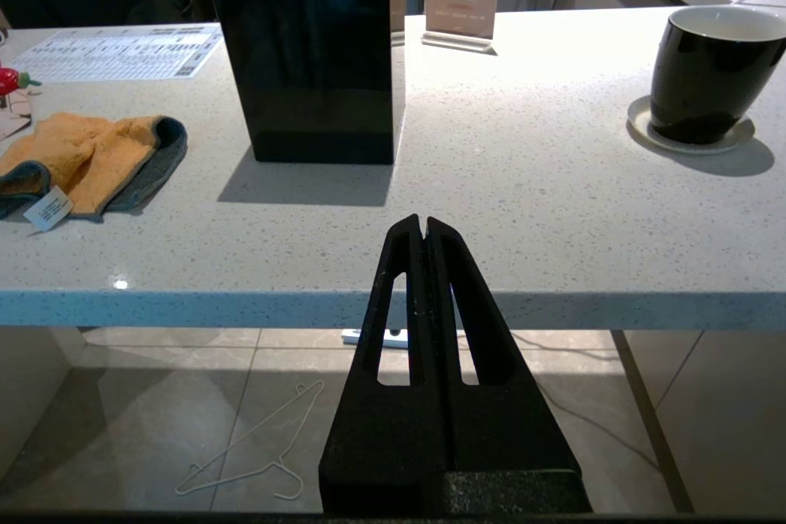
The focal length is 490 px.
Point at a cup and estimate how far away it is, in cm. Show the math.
Location: (714, 74)
Edges: (657, 55), (756, 97)
Apparent span = sqrt((756 - 657)^2 + (97 - 55)^2) = 108 px
Physical span ≈ 9.0 cm
Distance = focal length * physical span / apparent span = 490 * 9.0 / 108 = 40.8 cm
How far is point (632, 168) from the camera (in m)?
0.440
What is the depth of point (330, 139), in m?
0.450
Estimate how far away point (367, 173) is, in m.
0.453
